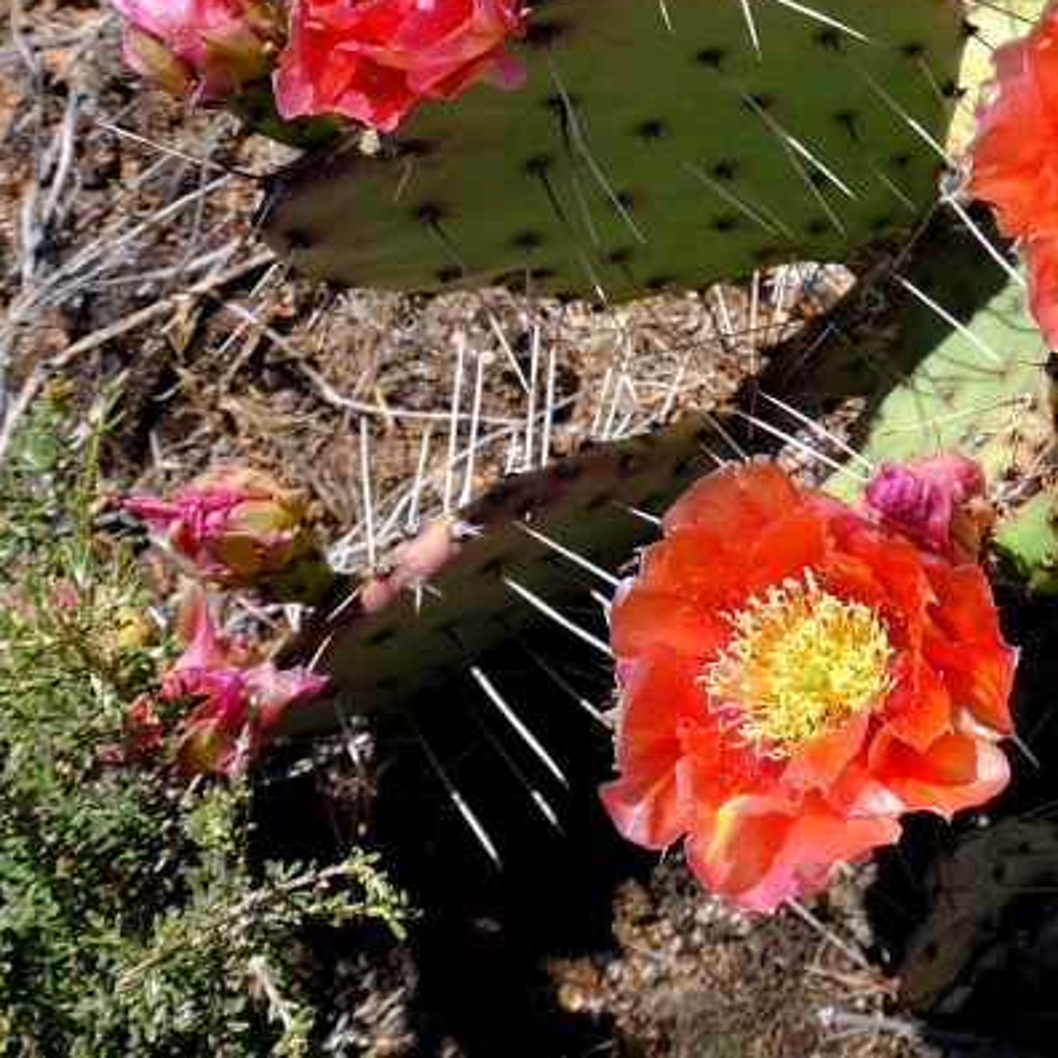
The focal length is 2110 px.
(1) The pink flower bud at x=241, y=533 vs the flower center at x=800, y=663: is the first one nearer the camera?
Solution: No.
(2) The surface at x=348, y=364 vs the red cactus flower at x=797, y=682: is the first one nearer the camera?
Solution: No.
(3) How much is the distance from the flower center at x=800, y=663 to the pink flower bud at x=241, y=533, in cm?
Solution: Approx. 12.1 centimeters.
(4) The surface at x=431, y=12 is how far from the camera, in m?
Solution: Approx. 0.314 meters.
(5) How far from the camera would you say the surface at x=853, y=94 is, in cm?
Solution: Approx. 40.1 centimeters.
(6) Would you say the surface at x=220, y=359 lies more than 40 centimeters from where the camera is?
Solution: Yes.
